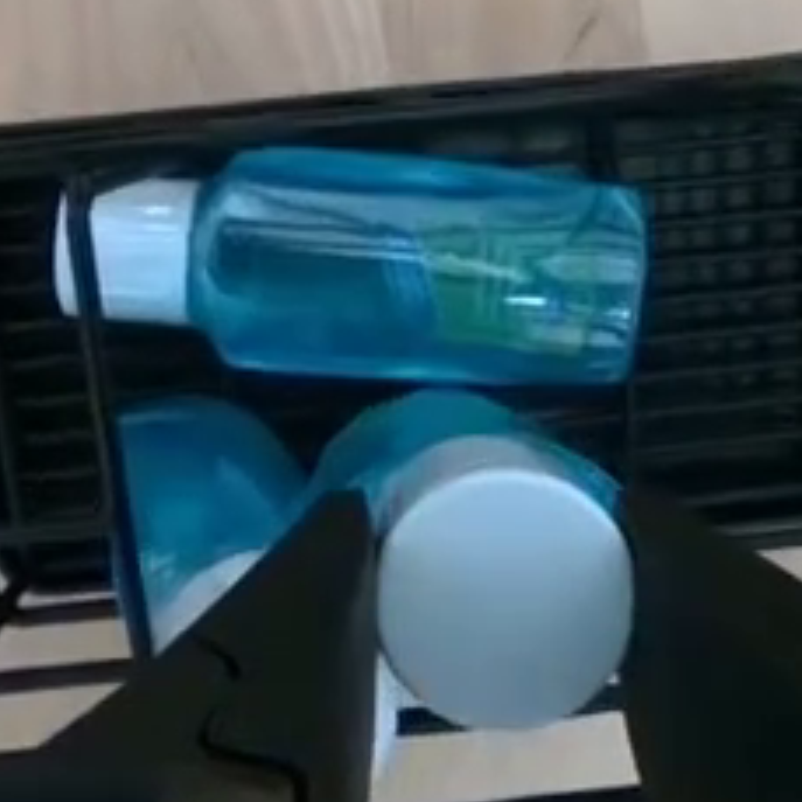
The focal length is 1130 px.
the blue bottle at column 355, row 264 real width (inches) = 1.4
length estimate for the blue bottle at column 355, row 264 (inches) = 3.3
